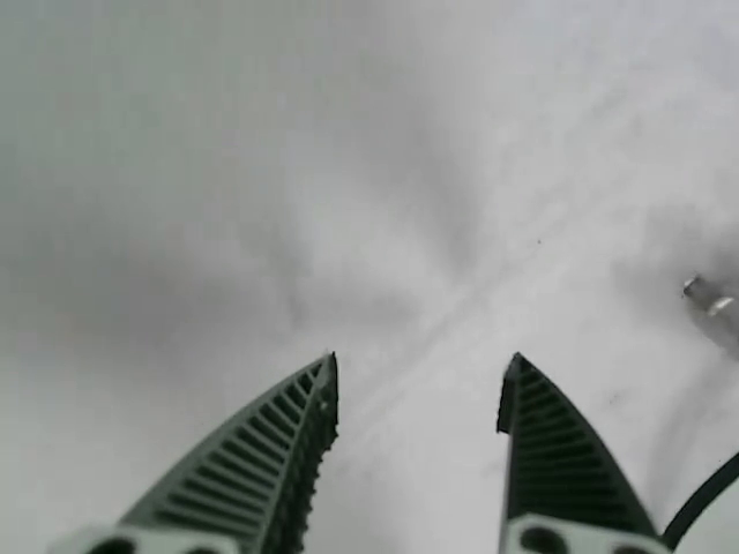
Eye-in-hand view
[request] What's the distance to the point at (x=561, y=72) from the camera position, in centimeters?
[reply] 11.9 centimeters
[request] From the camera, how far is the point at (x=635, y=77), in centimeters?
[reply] 11.9 centimeters
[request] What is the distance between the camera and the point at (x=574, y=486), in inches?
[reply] 3.3 inches
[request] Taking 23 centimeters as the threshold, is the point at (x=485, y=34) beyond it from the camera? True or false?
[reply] false
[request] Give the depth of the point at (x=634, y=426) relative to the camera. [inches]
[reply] 6.4 inches
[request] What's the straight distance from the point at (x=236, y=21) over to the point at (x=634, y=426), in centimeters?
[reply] 16.0 centimeters
